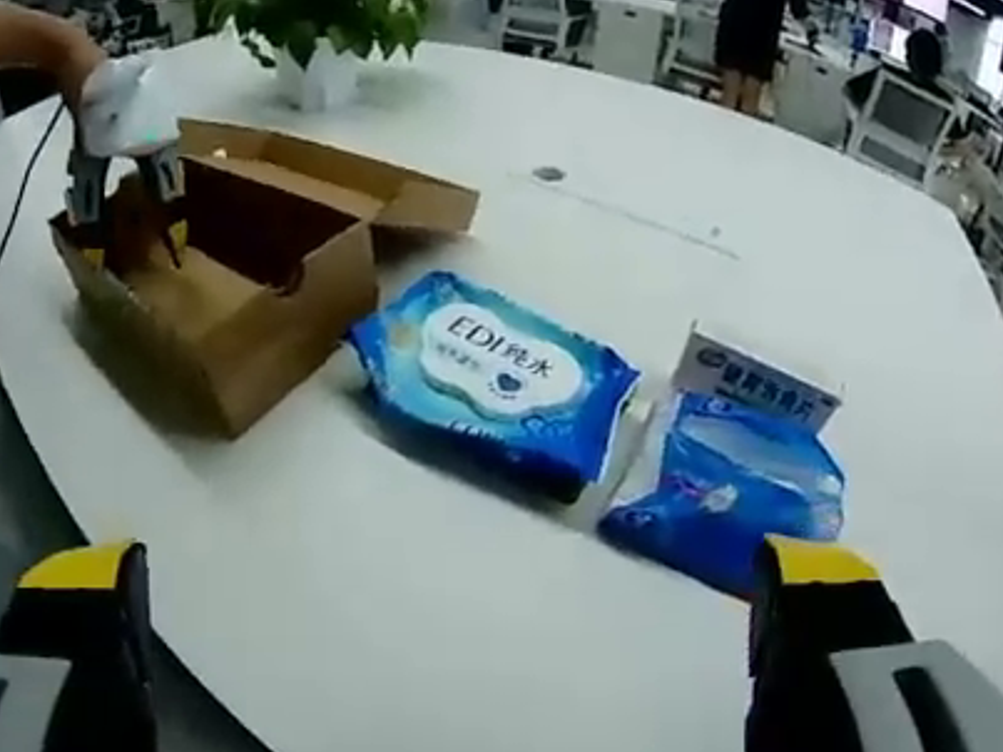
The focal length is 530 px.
<question>If the smaller blue packet @ 725,491 were moved to the other side of the blue wipes pack, which way would it travel in the picture, left or right?</question>
<answer>left</answer>
<question>Cropping slivers off the image's lower edge, which object is lost sooner, the smaller blue packet @ 725,491 or the blue wipes pack?</question>
<answer>the smaller blue packet</answer>
<question>Turn the picture a quarter turn counterclockwise: would the blue wipes pack be above or below the smaller blue packet @ 725,491?</question>
<answer>below</answer>
